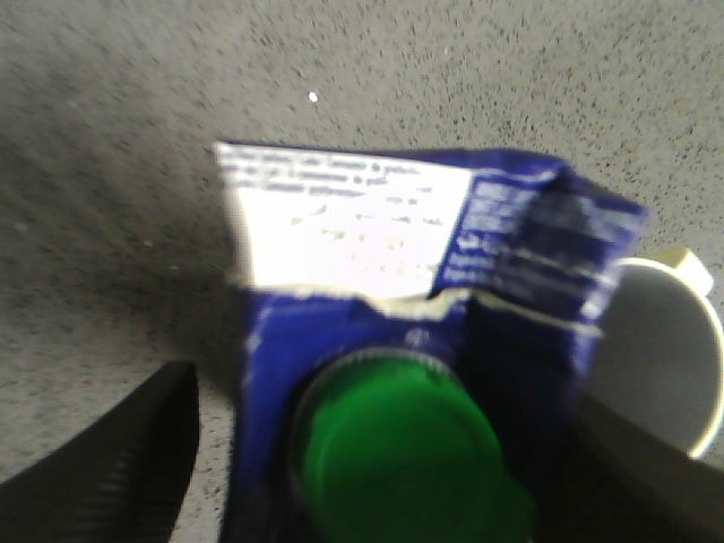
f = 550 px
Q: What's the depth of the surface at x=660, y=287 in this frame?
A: about 227 mm
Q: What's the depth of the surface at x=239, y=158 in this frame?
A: about 82 mm
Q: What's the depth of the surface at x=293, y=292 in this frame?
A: about 90 mm
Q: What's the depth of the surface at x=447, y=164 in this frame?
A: about 89 mm
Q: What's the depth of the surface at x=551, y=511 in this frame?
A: about 90 mm
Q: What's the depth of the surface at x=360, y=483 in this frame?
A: about 87 mm
